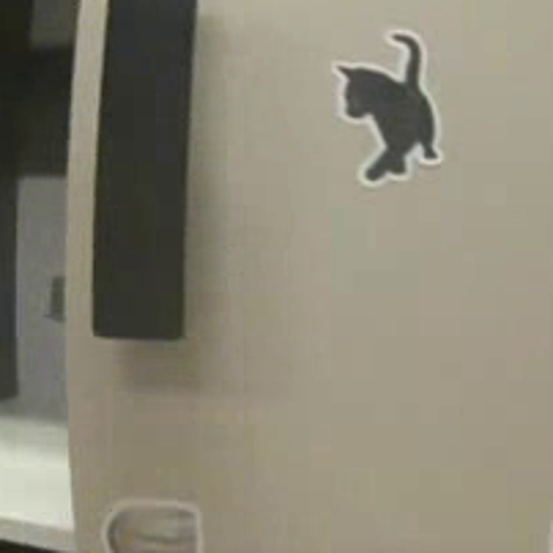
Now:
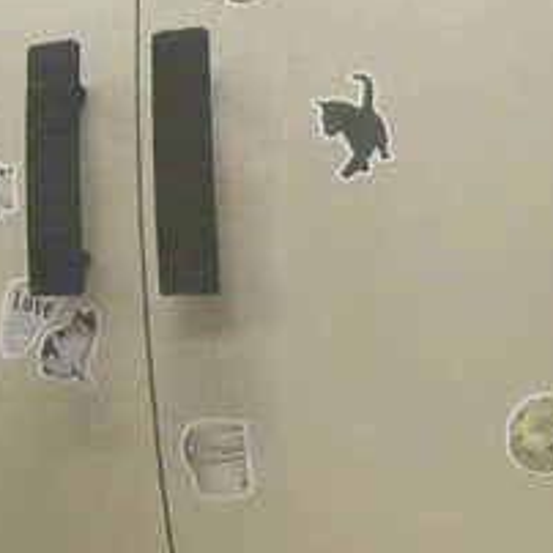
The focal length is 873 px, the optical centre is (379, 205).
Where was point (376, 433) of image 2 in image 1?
[377, 501]
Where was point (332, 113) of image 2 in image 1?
[360, 85]
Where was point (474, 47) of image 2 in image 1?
out of view
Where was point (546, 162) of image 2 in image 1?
out of view
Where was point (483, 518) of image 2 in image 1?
out of view
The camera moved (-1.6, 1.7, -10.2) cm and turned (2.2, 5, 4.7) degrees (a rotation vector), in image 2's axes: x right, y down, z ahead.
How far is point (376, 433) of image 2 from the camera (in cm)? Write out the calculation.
In image 1: (377, 501)
Lens distortion: too large to triangulate
Depth: about 42.7 cm
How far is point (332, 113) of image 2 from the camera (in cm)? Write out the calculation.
In image 1: (360, 85)
Lens distortion: too large to triangulate
Depth: about 44.4 cm
